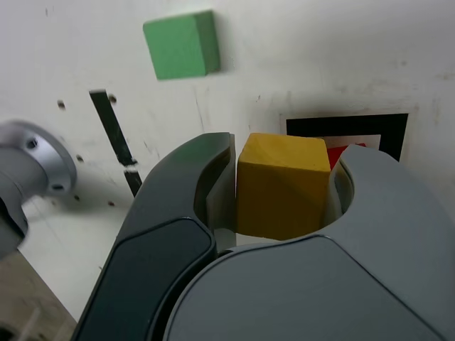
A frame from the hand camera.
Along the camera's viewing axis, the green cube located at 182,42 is 0.191 meters out.
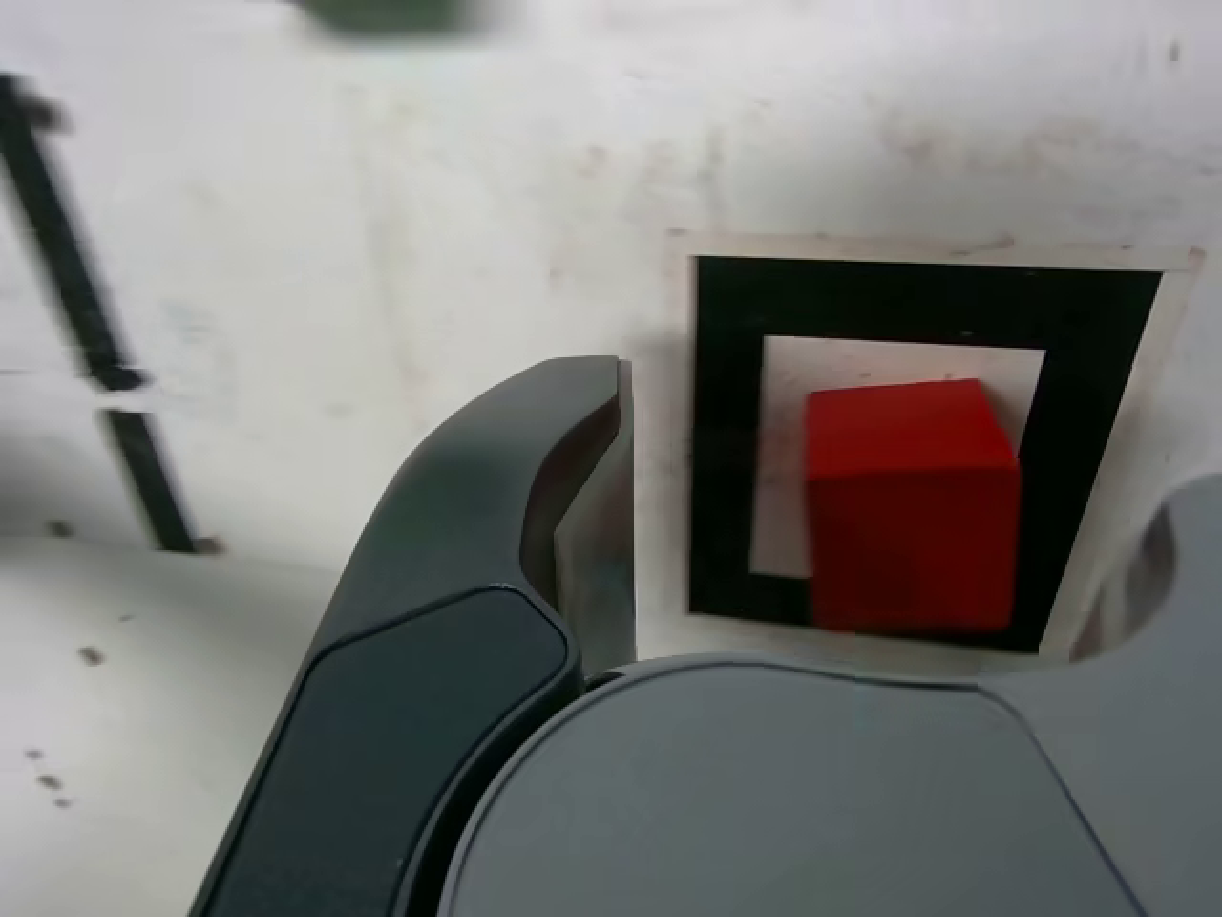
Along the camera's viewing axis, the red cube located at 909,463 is 0.142 meters out.
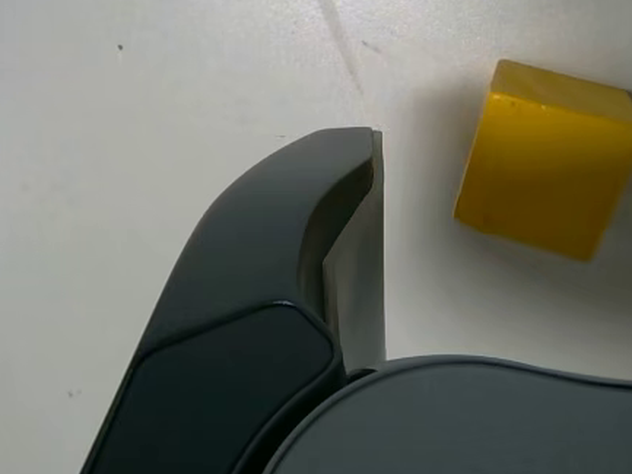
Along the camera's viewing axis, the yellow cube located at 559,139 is 0.143 meters out.
